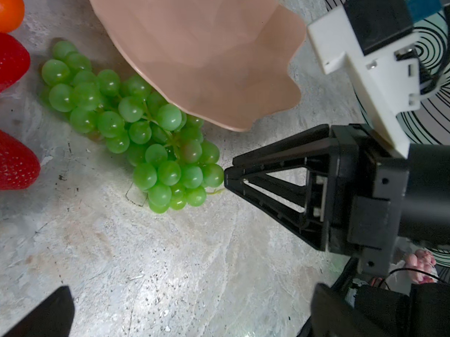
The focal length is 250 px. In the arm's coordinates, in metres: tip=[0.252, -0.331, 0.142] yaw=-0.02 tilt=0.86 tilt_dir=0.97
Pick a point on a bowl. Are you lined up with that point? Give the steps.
Bowl: pixel (189, 22)
Going straight down, the gripper lands at: (106, 250)
Offset right in the image ≈ 0.072 m
Offset up in the image ≈ 0.222 m
Image right, in the arm's axes = (cos(yaw), sin(yaw)) = (cos(-0.02), sin(-0.02)) = (1.000, -0.020)
Image up, in the arm's axes = (-sin(yaw), cos(yaw)) = (0.020, 1.000)
Move = offset right × image right + offset up × image up = 0.072 × (1.000, -0.020) + 0.222 × (0.020, 1.000) = (0.076, 0.221) m
New position = tip + move = (0.252, -0.331) + (0.076, 0.221) = (0.328, -0.110) m
Distance to move = √(0.076² + 0.221²) = 0.234 m
Lined up (within 0.02 m)? 0.234 ≥ 0.02, so no
